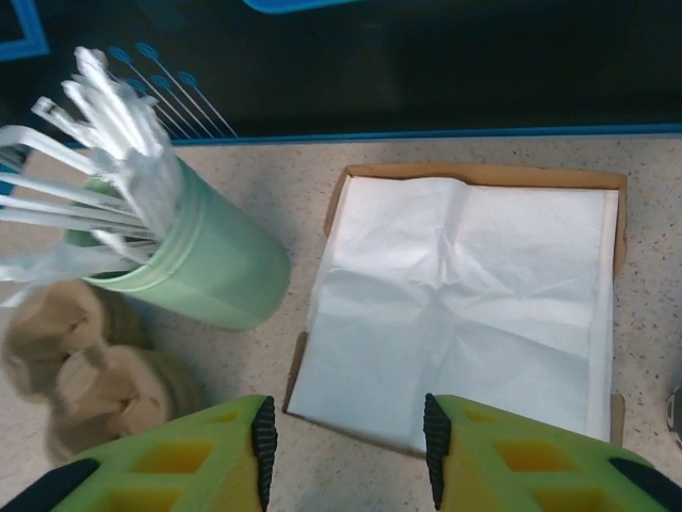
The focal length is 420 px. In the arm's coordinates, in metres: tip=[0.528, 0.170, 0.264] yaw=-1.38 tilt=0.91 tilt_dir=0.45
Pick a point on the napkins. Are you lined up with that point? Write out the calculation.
Napkins: at (469, 299)
Going straight down, the gripper lands at: (445, 430)
Gap right in the image ≈ 0.026 m
Gap up in the image ≈ 0.086 m
Image right, in the arm's axes = (cos(yaw), sin(yaw)) = (cos(-1.38), sin(-1.38)) = (0.190, -0.982)
Image up, in the arm's axes = (-sin(yaw), cos(yaw)) = (0.982, 0.190)
Move = gap right × image right + gap up × image up = 0.026 × (0.190, -0.982) + 0.086 × (0.982, 0.190) = (0.089, -0.009) m
New position = tip + move = (0.528, 0.170) + (0.089, -0.009) = (0.617, 0.161) m
Distance to move = √(0.089² + (-0.009)²) = 0.089 m
Lined up (within 0.02 m)? 0.089 ≥ 0.02, so no
